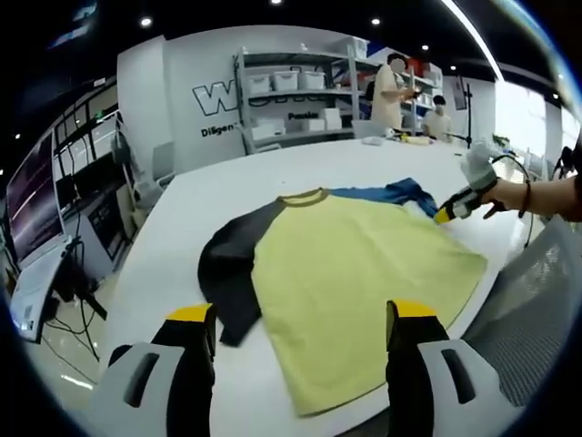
The estimated distance from the brownish collar at pixel (303, 197) to the white counter at pixel (183, 237) is 0.313 m.
The spot at pixel (159, 212) and the garment at pixel (355, 282) sit about 0.623 m from each other.
Judging by eye, the spot at pixel (435, 222) is 0.339 m from the camera.
The difference in camera distance, the counter stand grey shelves at pixel (300, 100) minus the spot at pixel (159, 212), is 2.022 m.
A string stretched from the counter stand grey shelves at pixel (300, 100) to the spot at pixel (435, 222) would measure 2.871 m.
From the viewpoint of this photo, the garment at pixel (355, 282) is 0.248 m away.
Judging by eye, the brownish collar at pixel (303, 197) is 0.490 m from the camera.
The white counter at pixel (183, 237) lies at roughly 0.396 m from the camera.
